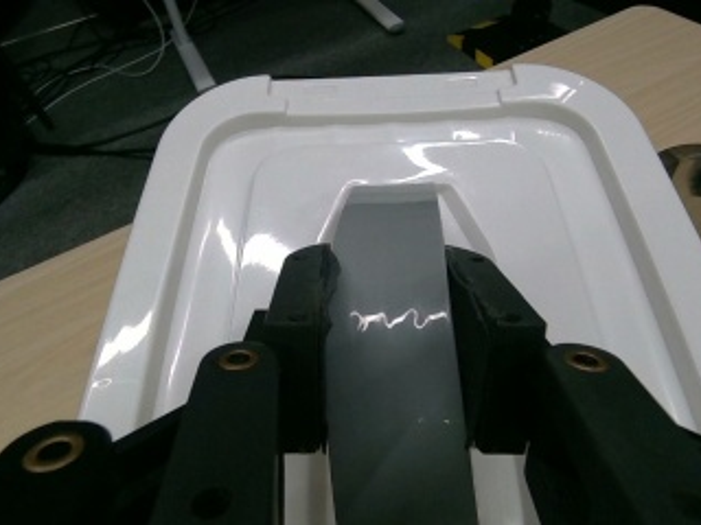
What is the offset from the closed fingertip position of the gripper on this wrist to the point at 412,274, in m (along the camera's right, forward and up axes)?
(0.004, -0.018, 0.005)

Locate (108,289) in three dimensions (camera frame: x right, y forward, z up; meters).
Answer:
(-0.198, 0.386, -0.022)

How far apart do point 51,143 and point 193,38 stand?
741 millimetres

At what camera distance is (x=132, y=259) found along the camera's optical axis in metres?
0.153

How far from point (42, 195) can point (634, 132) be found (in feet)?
5.386

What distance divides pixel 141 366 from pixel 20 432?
277 mm

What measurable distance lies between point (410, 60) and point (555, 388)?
6.026 feet

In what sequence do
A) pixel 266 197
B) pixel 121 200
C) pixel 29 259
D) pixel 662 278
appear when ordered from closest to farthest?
pixel 662 278 → pixel 266 197 → pixel 29 259 → pixel 121 200

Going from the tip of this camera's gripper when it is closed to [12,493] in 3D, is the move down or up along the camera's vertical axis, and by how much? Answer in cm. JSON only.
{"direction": "down", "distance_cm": 1.8}

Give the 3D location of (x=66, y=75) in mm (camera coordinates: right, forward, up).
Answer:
(-1113, 1837, 735)

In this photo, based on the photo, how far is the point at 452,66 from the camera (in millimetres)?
1686

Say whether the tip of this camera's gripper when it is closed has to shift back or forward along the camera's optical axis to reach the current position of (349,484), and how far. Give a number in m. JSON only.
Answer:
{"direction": "back", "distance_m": 0.037}

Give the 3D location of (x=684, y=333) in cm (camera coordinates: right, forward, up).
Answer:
(8.4, 12.0, -1.8)

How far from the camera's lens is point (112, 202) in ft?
4.547

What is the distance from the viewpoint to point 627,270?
5.98 inches

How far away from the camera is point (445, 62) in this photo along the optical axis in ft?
5.584

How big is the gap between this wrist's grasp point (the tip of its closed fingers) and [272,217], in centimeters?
7.2

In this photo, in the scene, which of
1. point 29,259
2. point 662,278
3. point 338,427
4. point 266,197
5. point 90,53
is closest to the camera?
point 338,427

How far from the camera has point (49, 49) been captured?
77.10 inches

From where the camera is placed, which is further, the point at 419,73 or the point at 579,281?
the point at 419,73

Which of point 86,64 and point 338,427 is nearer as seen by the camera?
point 338,427

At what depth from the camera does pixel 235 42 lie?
190.5 centimetres

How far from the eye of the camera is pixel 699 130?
1.460 ft

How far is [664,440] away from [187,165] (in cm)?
16.4

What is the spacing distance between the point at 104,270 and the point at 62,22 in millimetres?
2215

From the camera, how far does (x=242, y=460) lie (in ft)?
0.176

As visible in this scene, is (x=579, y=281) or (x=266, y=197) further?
(x=266, y=197)
